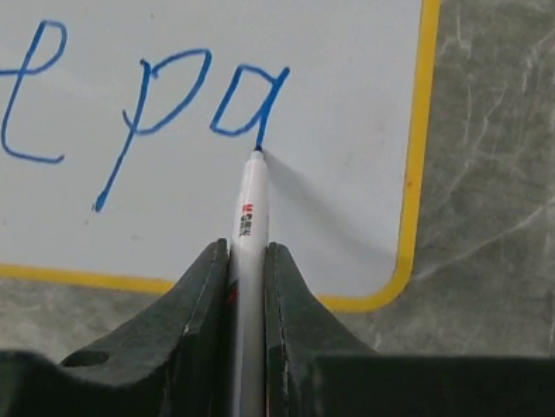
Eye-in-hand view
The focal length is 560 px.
Let me know the depth of the spot at pixel (119, 10). [inches] Roughly is fine. Return JSON.
Answer:
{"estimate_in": 7}
Which of these two is further from the camera: the white marker at (248, 262), the spot at pixel (554, 131)? Return JSON.
Answer:
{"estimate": "spot at pixel (554, 131)"}
How far away from the viewer does the spot at pixel (413, 192) sit? [inches] Roughly is fine. Return JSON.
Answer:
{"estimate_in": 8}
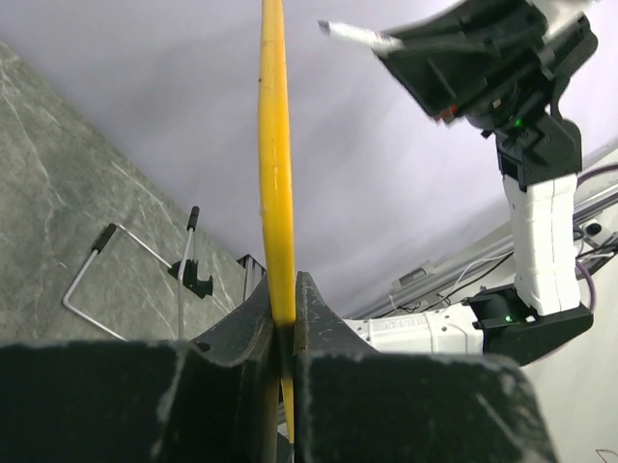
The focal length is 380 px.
Let me know the depth of the whiteboard at (352, 159). [inches] Roughly is fine. Return JSON.
Answer:
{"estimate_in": 28}
Which of these two is further from the camera: the spot at pixel (354, 59), the spot at pixel (295, 312)? Return JSON.
Answer:
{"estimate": "spot at pixel (354, 59)"}
How far away from the viewer does the spot at pixel (566, 148) sit? [inches] Roughly is fine. Return JSON.
Answer:
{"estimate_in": 14}
